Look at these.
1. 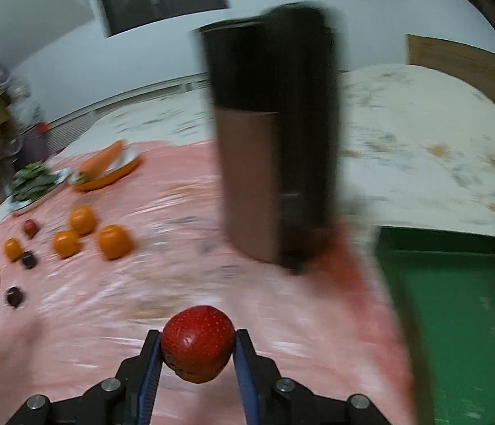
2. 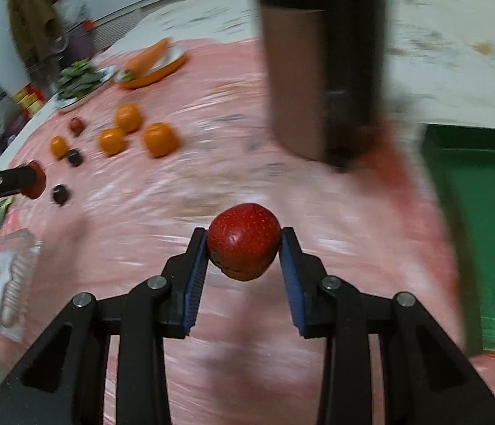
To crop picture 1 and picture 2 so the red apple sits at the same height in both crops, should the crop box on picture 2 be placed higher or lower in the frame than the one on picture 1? Higher
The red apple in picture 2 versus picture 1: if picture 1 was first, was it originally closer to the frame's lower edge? Yes
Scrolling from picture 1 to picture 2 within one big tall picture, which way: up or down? Down
